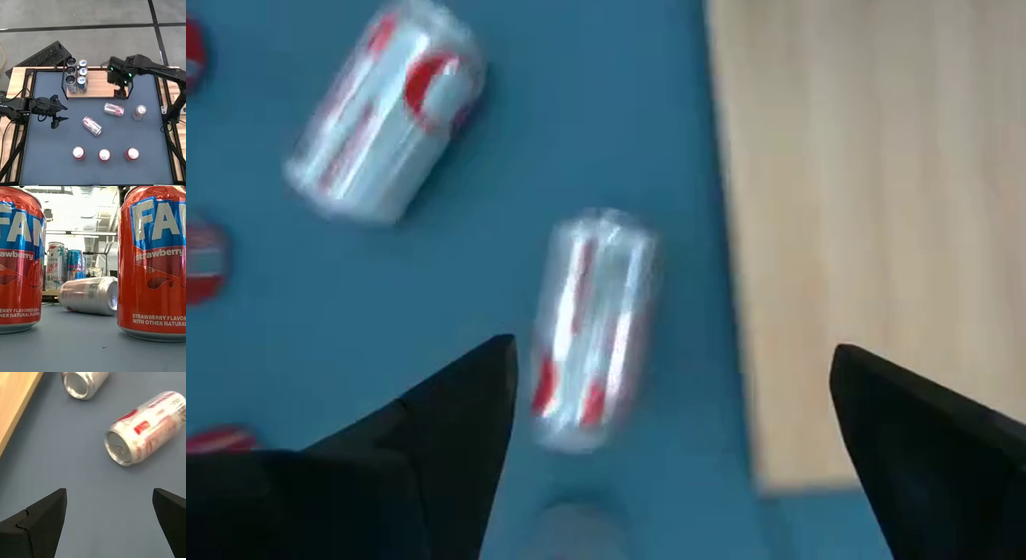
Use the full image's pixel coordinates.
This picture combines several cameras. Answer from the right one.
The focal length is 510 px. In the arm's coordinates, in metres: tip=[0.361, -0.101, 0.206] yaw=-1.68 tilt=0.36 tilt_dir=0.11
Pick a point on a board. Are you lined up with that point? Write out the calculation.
Board: pixel (910, 218)
Going straight down, the gripper lands at: (674, 308)
Offset right in the picture ≈ 0.120 m
Offset up in the picture ≈ 0.050 m
Picture right, in the arm's axes = (cos(yaw), sin(yaw)) = (cos(-1.68), sin(-1.68)) = (-0.109, -0.994)
Picture up, in the arm's axes = (-sin(yaw), cos(yaw)) = (0.994, -0.109)
Move = offset right × picture right + offset up × picture up = 0.120 × (-0.109, -0.994) + 0.050 × (0.994, -0.109) = (0.037, -0.125) m
New position = tip + move = (0.361, -0.101) + (0.037, -0.125) = (0.398, -0.226) m
Distance to move = √(0.037² + (-0.125)²) = 0.130 m
Lined up (within 0.02 m)? 0.130 ≥ 0.02, so no
